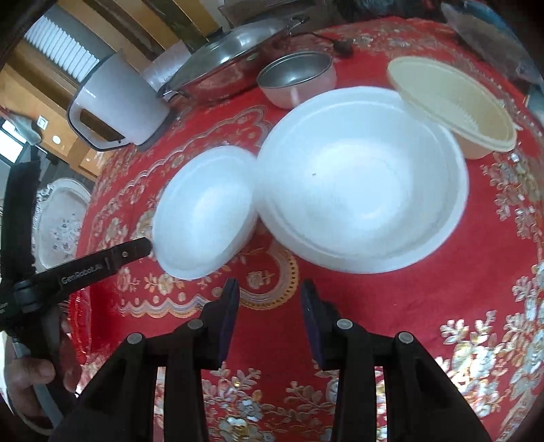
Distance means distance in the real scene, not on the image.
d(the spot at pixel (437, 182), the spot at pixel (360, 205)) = 7.0 cm
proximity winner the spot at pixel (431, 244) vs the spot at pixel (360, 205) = The spot at pixel (431, 244)
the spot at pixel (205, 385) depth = 16.3 cm
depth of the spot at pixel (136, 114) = 33.4 cm
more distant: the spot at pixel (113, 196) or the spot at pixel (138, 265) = The spot at pixel (113, 196)
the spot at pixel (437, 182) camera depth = 10.9 cm
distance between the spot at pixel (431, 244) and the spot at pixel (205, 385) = 22.5 cm
